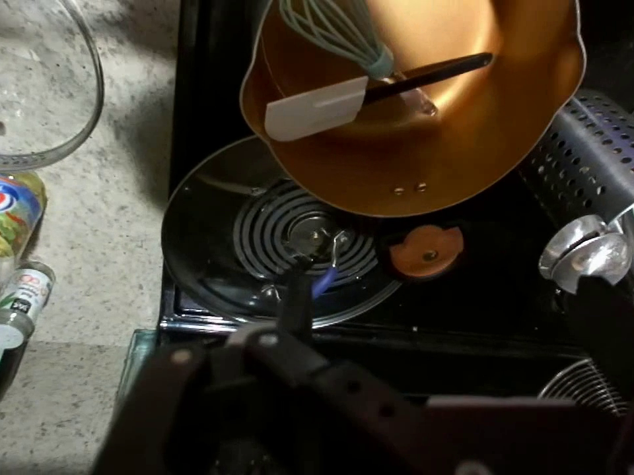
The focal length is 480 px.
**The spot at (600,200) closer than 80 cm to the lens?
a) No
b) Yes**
b

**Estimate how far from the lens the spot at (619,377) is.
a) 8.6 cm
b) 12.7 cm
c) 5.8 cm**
b

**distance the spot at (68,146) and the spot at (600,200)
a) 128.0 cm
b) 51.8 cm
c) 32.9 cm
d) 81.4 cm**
b

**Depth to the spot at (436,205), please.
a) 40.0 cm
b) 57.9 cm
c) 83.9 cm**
a

